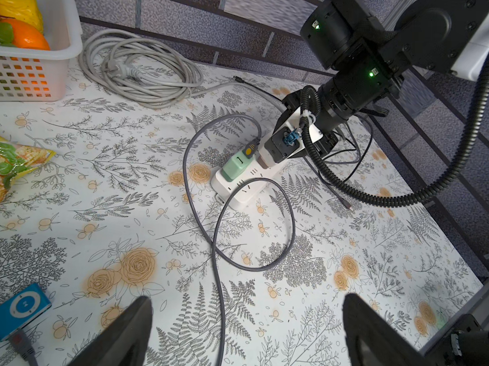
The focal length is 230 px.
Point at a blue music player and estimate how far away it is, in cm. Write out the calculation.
Location: (26, 305)
Edges: (9, 299), (26, 324)
Span in the image = √((26 − 9)² + (324 − 299)²) = 30 px
Real span ≈ 2.9 cm
Depth = focal length × real span ÷ span in the image = 230 × 2.9 ÷ 30 = 22.2 cm
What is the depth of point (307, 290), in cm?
36.4
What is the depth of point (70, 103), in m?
0.378
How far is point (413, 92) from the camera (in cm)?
72.0
